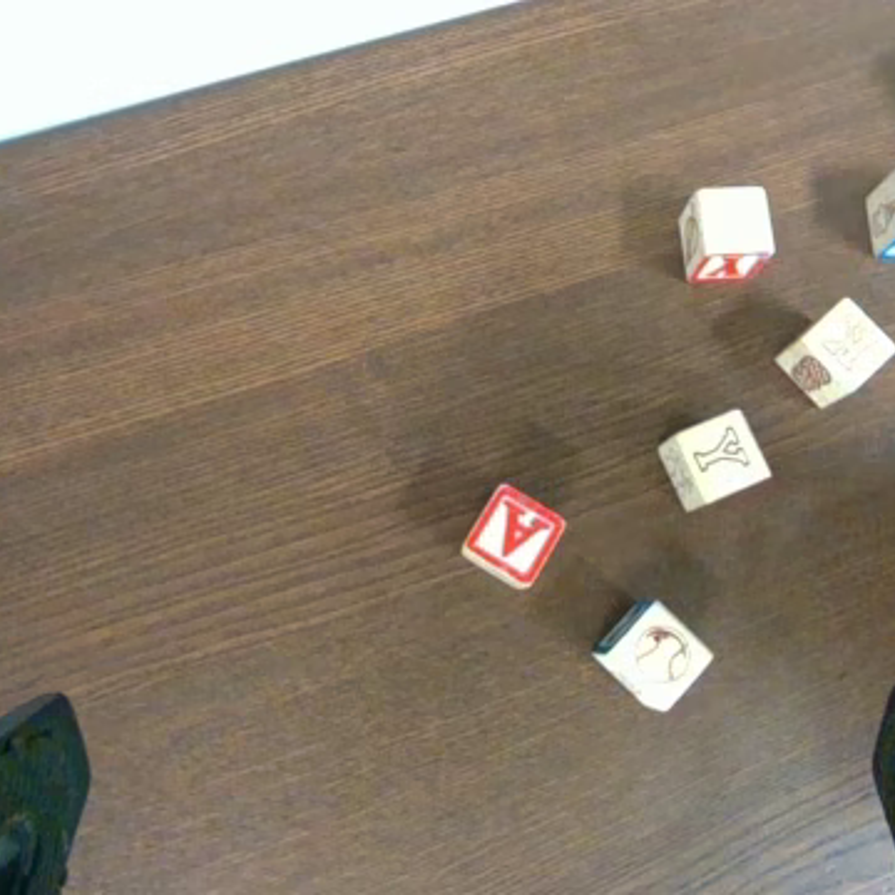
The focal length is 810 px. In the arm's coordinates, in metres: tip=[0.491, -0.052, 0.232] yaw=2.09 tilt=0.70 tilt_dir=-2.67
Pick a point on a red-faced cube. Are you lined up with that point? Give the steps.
Red-faced cube: pixel (515, 535)
Going straight down, the gripper lands at: (459, 676)
Gap right in the image: about 0.020 m
Gap up in the image: about 0.054 m
Image right, in the arm's axes = (cos(yaw), sin(yaw)) = (cos(2.09), sin(2.09)) = (-0.496, 0.868)
Image up, in the arm's axes = (-sin(yaw), cos(yaw)) = (-0.868, -0.496)
Move = gap right * image right + gap up * image up = 0.020 * (-0.496, 0.868) + 0.054 * (-0.868, -0.496) = (-0.057, -0.009) m
Goal = tip + move = (0.491, -0.052) + (-0.057, -0.009) = (0.434, -0.061) m
Length of the move = sqrt((-0.057)^2 + (-0.009)^2) = 0.058 m
Lined up (within 0.02 m)? 0.058 >= 0.02, so no
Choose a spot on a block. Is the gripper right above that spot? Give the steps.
Block: pixel (841, 351)
Going straight down, the gripper lands at: (459, 676)
Gap right in the image: about 0.157 m
Gap up in the image: about 0.133 m
Image right, in the arm's axes = (cos(yaw), sin(yaw)) = (cos(2.09), sin(2.09)) = (-0.496, 0.868)
Image up, in the arm's axes = (-sin(yaw), cos(yaw)) = (-0.868, -0.496)
Move = gap right * image right + gap up * image up = 0.157 * (-0.496, 0.868) + 0.133 * (-0.868, -0.496) = (-0.193, 0.070) m
Goal = tip + move = (0.491, -0.052) + (-0.193, 0.070) = (0.298, 0.018) m
Length of the move = sqrt((-0.193)^2 + 0.070^2) = 0.205 m
Lined up (within 0.02 m)? 0.205 >= 0.02, so no
